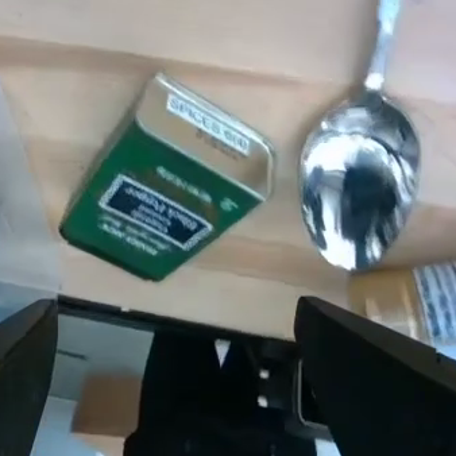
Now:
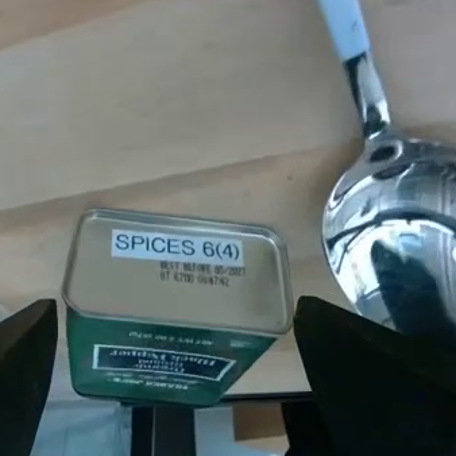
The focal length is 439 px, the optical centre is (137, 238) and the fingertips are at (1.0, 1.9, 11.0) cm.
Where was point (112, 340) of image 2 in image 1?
[138, 174]
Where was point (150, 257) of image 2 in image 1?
[191, 121]
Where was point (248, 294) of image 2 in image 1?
[247, 173]
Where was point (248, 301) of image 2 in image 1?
[246, 177]
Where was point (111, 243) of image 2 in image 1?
[167, 101]
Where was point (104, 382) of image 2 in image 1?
[94, 227]
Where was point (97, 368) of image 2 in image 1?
[101, 207]
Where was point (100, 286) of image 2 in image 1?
[155, 124]
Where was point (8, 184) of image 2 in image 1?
[111, 26]
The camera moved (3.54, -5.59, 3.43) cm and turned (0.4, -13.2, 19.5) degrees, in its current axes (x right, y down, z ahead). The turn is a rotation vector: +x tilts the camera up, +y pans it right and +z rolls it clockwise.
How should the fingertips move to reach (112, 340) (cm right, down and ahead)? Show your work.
Match in image 1: (138, 174)
Lens distortion: small
Without the rotation = (138, 174) rotated by (-0.4, 13.2, -19.5) degrees = (217, 162)
Parallax in y = 162 - 340 = -178 px
Pixels from centre = 162 - 238 = -76 px
Depth = (focal length × move down - pixels from centre × move ahead) / parallax = (439 × (-5.59) - (-76) × 3.43) / (-178) = (-2454.01 - (-260.68)) / (-178) = -2193.33 / (-178) = 12.3 cm
Right of the camera = (x - centre x) × depth / focal length = (112 - 137) × 12.3 / 439 = -0.7 cm
Down from the camera = (y - centre y) × depth / focal length = (340 - 238) × 12.3 / 439 = 2.9 cm
Offset = (right, down, depth) - fingertips = (-0.7, 2.9, 12.3) - (1.0, 1.9, 11.0) = (-1.7, 1.0, 1.3) cm
Is that point where the fingertips would close? maybe
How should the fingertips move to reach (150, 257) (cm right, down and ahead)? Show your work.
Match in image 1: (191, 121)
Lens distortion: small
Without the rotation = (191, 121) rotated by (-0.4, 13.2, -19.5) degrees = (251, 90)
Parallax in y = 90 - 257 = -167 px
Pixels from centre = 90 - 238 = -148 px
Depth = (focal length × move down - pixels from centre × move ahead) / parallax = (439 × (-5.59) - (-148) × 3.43) / (-167) = (-2454.01 - (-507.64)) / (-167) = -1946.37 / (-167) = 11.7 cm
Right of the camera = (x - centre x) × depth / focal length = (150 - 137) × 11.7 / 439 = 0.3 cm
Down from the camera = (y - centre y) × depth / focal length = (257 - 238) × 11.7 / 439 = 0.5 cm
Offset = (right, down, depth) - fingertips = (0.3, 0.5, 11.7) - (1.0, 1.9, 11.0) = (-0.7, -1.4, 0.7) cm
Is that point where the fingertips would close? maybe
